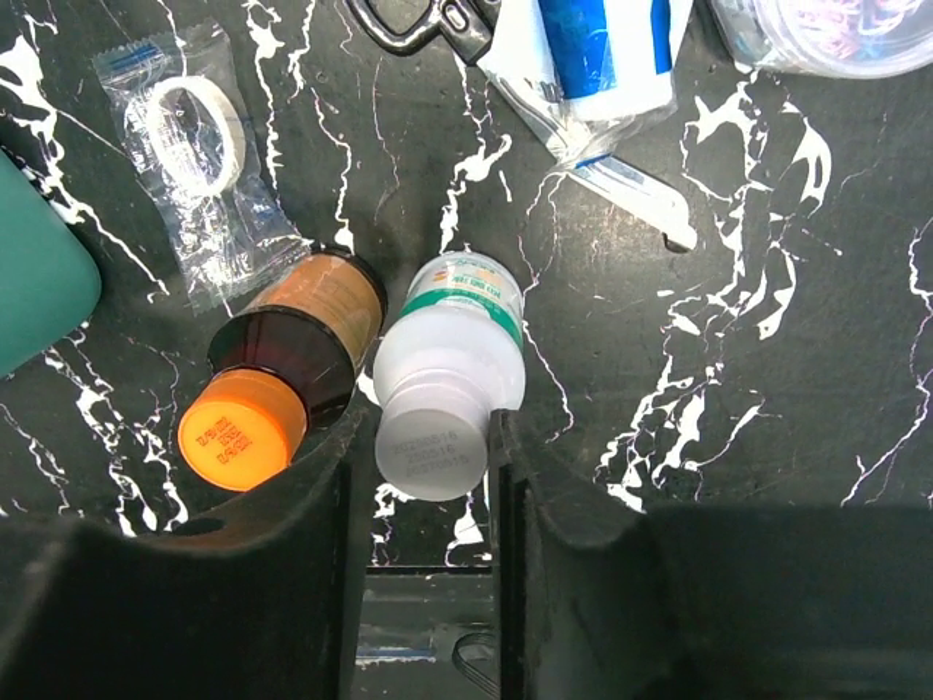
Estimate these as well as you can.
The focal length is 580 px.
If the orange cap at (241, 433) were pushed a little toward the right edge of the frame, would it get farther from the centre?
Answer: no
Scanning the image left to right, which of the bottle at (448, 368) or the orange cap at (241, 433) would the arm reach last?
Answer: the bottle
